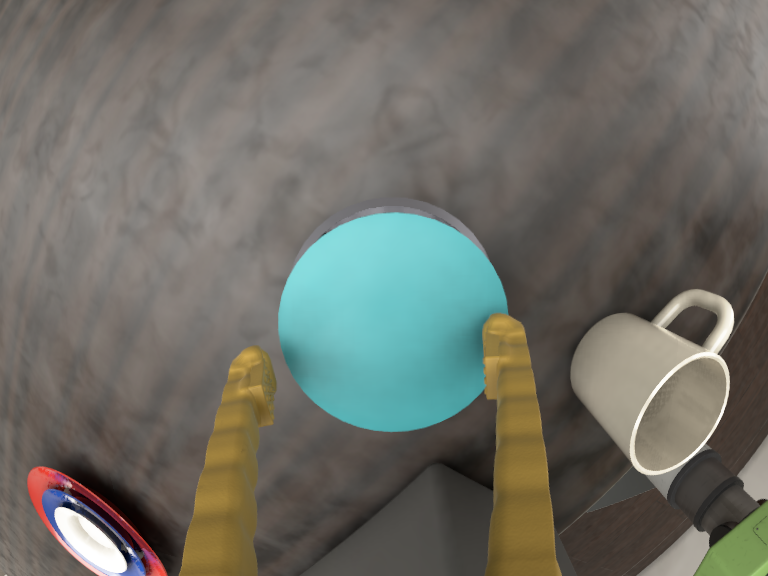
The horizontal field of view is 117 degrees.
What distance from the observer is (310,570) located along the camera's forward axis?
10.43 inches

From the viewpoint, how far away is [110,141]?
0.199m

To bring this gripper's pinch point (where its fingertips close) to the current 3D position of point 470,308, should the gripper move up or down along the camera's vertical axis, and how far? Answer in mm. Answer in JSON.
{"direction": "up", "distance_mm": 22}

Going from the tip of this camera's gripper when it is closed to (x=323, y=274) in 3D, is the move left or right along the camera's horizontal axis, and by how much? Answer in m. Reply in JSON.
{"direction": "left", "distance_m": 0.023}

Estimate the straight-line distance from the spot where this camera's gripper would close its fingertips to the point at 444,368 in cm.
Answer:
3.3

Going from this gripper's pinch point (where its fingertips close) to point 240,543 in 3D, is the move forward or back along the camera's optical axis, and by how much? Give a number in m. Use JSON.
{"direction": "back", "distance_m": 0.109}

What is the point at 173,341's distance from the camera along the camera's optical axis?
23.0 centimetres

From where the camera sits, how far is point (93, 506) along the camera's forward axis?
0.844 feet

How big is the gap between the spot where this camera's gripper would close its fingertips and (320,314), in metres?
0.032

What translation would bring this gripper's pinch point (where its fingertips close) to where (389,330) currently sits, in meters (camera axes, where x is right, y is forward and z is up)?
(0.006, 0.000, 0.012)

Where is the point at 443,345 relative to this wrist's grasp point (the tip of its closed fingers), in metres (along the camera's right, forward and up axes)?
(0.031, 0.001, 0.004)

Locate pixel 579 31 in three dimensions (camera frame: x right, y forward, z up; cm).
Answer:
(12.7, 18.3, 16.7)

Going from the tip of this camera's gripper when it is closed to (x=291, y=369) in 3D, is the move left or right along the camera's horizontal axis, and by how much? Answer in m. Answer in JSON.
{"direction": "left", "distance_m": 0.042}

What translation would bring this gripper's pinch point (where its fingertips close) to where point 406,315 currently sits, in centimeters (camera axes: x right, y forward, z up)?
(1.3, -0.2, 1.9)

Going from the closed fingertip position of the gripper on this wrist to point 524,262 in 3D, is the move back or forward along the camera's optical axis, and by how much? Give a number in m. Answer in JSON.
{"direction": "forward", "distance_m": 0.046}

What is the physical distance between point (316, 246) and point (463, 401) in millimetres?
104

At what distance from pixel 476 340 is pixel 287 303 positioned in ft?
0.293

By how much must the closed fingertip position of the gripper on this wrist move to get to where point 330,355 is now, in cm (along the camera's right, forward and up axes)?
(-2.2, 0.3, -0.1)

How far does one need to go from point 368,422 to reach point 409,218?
0.102 m

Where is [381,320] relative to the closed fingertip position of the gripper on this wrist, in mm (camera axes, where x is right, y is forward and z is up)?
(2, -1, 16)
